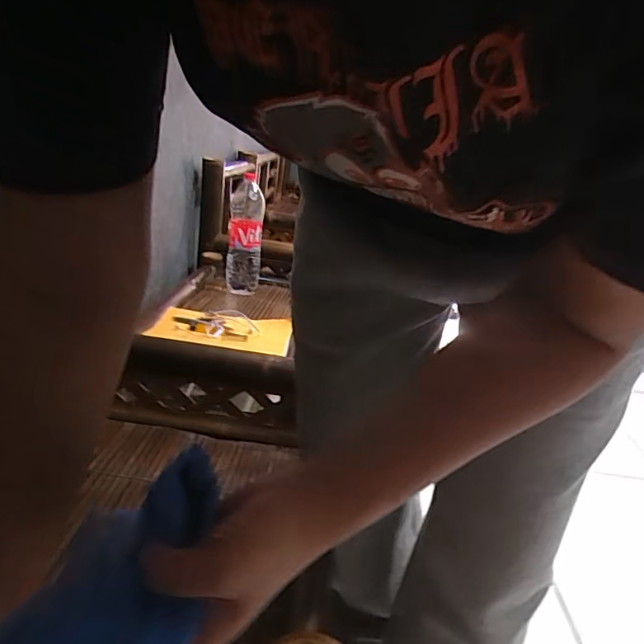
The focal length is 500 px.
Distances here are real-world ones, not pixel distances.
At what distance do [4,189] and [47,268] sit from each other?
0.046 meters

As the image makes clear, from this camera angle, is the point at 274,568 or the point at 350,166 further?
the point at 350,166

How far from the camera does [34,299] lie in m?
0.283

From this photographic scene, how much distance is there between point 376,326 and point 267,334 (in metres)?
0.655

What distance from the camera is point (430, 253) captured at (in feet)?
1.591

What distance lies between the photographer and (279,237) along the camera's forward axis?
2.097 metres

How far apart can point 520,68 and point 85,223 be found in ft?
0.769

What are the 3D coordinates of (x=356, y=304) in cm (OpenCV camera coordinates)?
(3.5, -1.8, 51.1)

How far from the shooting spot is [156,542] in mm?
256

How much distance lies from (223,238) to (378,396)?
43.63 inches

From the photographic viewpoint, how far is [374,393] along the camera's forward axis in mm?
505

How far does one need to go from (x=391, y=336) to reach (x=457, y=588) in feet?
0.842

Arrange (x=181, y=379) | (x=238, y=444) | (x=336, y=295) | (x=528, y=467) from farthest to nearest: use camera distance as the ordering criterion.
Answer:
(x=181, y=379) → (x=238, y=444) → (x=336, y=295) → (x=528, y=467)

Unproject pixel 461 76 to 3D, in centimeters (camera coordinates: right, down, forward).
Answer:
(5.4, -9.5, 19.5)

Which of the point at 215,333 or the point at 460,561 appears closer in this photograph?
the point at 460,561

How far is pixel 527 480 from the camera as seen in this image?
0.448m

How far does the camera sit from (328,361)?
504mm

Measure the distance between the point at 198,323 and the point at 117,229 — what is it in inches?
31.94

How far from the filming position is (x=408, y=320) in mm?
523

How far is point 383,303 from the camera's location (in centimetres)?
51.9

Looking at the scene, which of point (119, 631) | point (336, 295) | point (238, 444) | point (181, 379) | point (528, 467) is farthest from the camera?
point (181, 379)

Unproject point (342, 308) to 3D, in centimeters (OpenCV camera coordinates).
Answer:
(2.1, -1.3, 50.8)

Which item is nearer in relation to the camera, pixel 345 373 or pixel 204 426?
pixel 345 373
